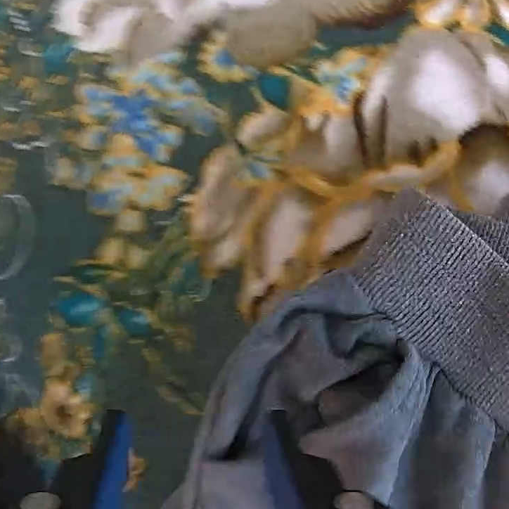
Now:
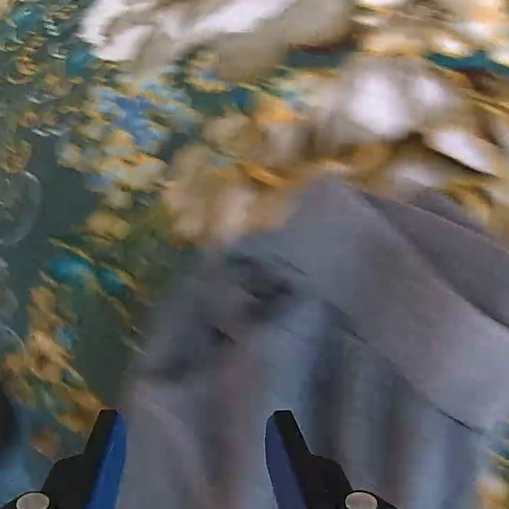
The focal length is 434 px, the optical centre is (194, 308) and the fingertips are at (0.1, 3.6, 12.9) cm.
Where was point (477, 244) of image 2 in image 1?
out of view
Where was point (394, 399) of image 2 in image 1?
[501, 459]
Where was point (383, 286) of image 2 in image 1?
[494, 330]
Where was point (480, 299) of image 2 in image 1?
out of view
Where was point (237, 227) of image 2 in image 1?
[285, 249]
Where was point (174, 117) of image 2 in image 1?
[187, 115]
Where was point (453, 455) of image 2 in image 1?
out of view
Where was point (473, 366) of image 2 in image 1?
out of view
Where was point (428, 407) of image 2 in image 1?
out of view
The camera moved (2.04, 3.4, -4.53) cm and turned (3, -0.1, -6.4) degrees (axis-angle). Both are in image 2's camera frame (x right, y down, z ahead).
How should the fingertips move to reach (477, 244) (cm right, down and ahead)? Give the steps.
Match in image 1: out of view, so can't triangulate
Depth by eye ~ 14.2 cm
Right of the camera ~ 11.1 cm
Down from the camera ~ -2.5 cm
From the fingertips = (right, down, depth) - fingertips = (11.1, -2.5, 14.2) - (0.1, 3.6, 12.9) = (11.0, -6.1, 1.3) cm
If I closed now, would that point be between the fingertips? no
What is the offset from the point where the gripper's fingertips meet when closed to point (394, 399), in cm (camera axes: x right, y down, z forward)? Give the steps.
Match in image 1: (501, 459)
Lens distortion: too large to triangulate
Depth by eye ~ 16.2 cm
Right of the camera ~ 8.2 cm
Down from the camera ~ 3.7 cm
From the fingertips = (right, down, depth) - fingertips = (8.2, 3.7, 16.2) - (0.1, 3.6, 12.9) = (8.1, 0.1, 3.3) cm
If I closed now, would that point be between the fingertips? no
